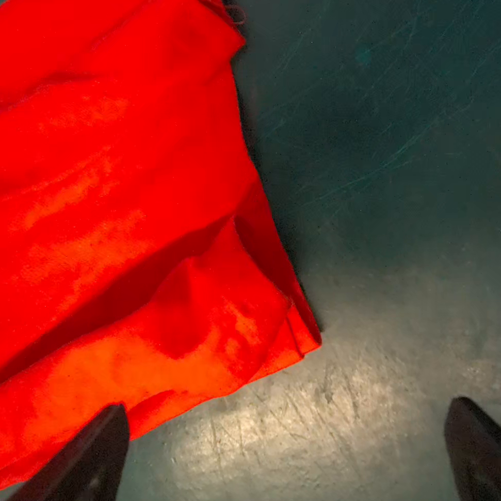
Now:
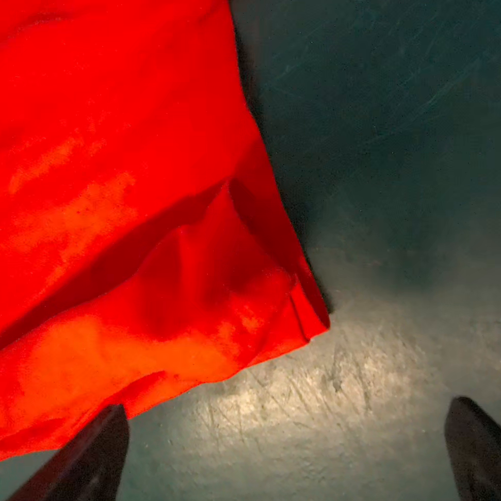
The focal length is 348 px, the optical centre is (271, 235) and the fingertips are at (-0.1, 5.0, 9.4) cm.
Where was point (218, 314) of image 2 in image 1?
[225, 333]
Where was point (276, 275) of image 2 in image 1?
[275, 297]
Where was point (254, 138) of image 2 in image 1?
[254, 180]
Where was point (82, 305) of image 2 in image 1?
[99, 329]
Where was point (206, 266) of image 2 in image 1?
[214, 292]
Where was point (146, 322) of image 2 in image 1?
[159, 343]
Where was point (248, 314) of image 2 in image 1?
[251, 332]
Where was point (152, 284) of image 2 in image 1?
[165, 307]
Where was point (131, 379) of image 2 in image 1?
[140, 399]
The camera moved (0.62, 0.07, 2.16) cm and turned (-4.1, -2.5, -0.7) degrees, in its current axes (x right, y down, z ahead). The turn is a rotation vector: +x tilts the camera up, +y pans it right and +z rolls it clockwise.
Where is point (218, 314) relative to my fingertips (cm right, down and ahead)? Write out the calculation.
Match in image 1: (225, 333)
Lens distortion: small
With the camera's turn undone = (225, 333) rotated by (4.1, 2.5, 0.7) degrees = (240, 306)
Disparity in x = 240 - 218 = 22 px
Pixels from centre = 240 - 271 = -31 px
Depth = (focal length * move right - pixels from centre * move ahead) / disparity = (348 * 0.62 - (-31) * 2.16) / 22 = (215.76 - (-66.96)) / 22 = 282.72 / 22 = 12.9 cm
Right of the camera: about -2.0 cm
Down from the camera: about 2.7 cm
Offset = (right, down, depth) - fingertips = (-2.0, 2.7, 12.9) - (-0.1, 5.0, 9.4) = (-1.9, -2.3, 3.5) cm
Would closing now pinch that exact spot? no
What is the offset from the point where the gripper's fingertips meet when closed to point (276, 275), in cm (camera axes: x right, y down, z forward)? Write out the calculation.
Match in image 1: (275, 297)
Lens distortion: small, but non-square pixels can throw off triangulation
Depth: about 12.4 cm
Right of the camera = (x - centre x) * depth / focal length = (276 - 271) * 12.4 / 348 = 0.2 cm
Down from the camera = (y - centre y) * depth / focal length = (275 - 235) * 12.4 / 348 = 1.4 cm
Offset = (right, down, depth) - fingertips = (0.2, 1.4, 12.4) - (-0.1, 5.0, 9.4) = (0.3, -3.6, 3.0) cm
Would closing now pinch that exact spot? no
